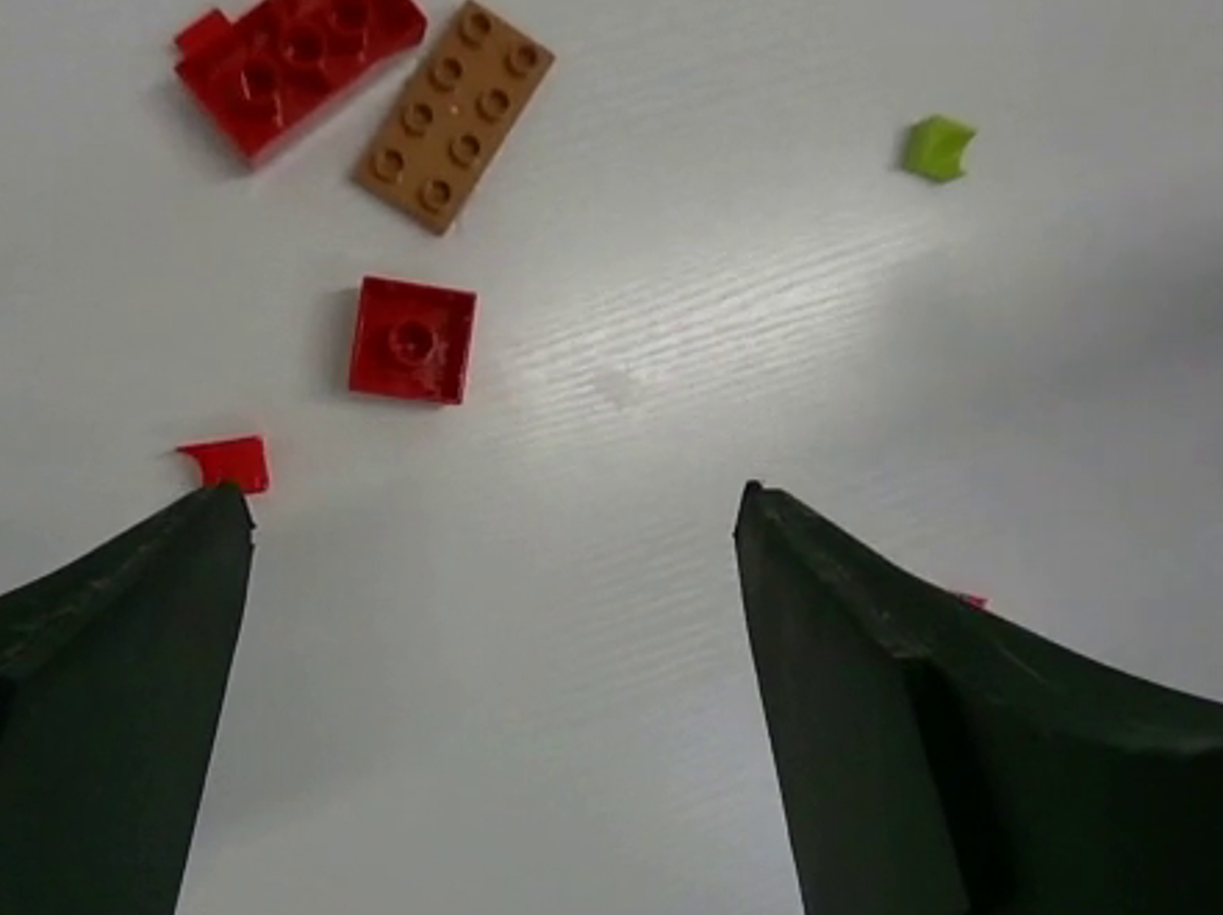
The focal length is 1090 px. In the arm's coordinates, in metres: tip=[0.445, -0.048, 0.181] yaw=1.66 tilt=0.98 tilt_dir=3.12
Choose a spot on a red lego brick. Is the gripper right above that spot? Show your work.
Red lego brick: pixel (270, 70)
Where the gripper would land: (421, 502)
Offset right in the image: about -0.043 m
Offset up in the image: about 0.119 m
Image right, in the arm's axes = (cos(yaw), sin(yaw)) = (cos(1.66), sin(1.66)) = (-0.089, 0.996)
Image up, in the arm's axes = (-sin(yaw), cos(yaw)) = (-0.996, -0.089)
Move = offset right * image right + offset up * image up = -0.043 * (-0.089, 0.996) + 0.119 * (-0.996, -0.089) = (-0.115, -0.053) m
New position = tip + move = (0.445, -0.048) + (-0.115, -0.053) = (0.330, -0.101) m
Length of the move = sqrt((-0.115)^2 + (-0.053)^2) = 0.127 m
Lined up (within 0.02 m)? 0.127 >= 0.02, so no
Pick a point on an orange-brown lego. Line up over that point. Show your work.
Orange-brown lego: pixel (481, 73)
Where the gripper would land: (421, 502)
Offset right in the image: about 0.017 m
Offset up in the image: about 0.126 m
Image right, in the arm's axes = (cos(yaw), sin(yaw)) = (cos(1.66), sin(1.66)) = (-0.089, 0.996)
Image up, in the arm's axes = (-sin(yaw), cos(yaw)) = (-0.996, -0.089)
Move = offset right * image right + offset up * image up = 0.017 * (-0.089, 0.996) + 0.126 * (-0.996, -0.089) = (-0.127, 0.006) m
New position = tip + move = (0.445, -0.048) + (-0.127, 0.006) = (0.318, -0.042) m
Length of the move = sqrt((-0.127)^2 + 0.006^2) = 0.127 m
Lined up to begin with (within 0.02 m)? 0.127 >= 0.02, so no
